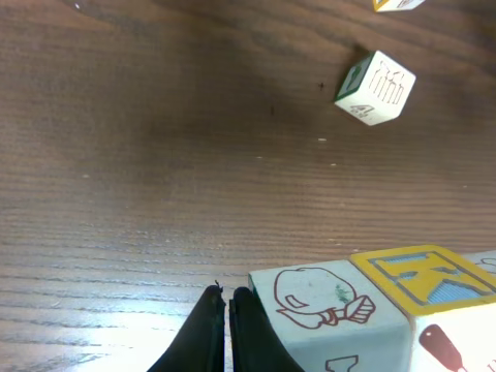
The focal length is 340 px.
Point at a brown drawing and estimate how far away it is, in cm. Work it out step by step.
Location: (317, 299)
Edge pixels: (275, 298), (369, 298)
Apparent size = 369 - 275 = 94 px
True size ≈ 2.4 cm
Depth = focal length × true size / apparent size = 340 × 2.4 / 94 = 8.7 cm
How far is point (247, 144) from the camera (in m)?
0.206
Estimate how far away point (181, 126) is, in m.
0.197
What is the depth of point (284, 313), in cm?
8.2
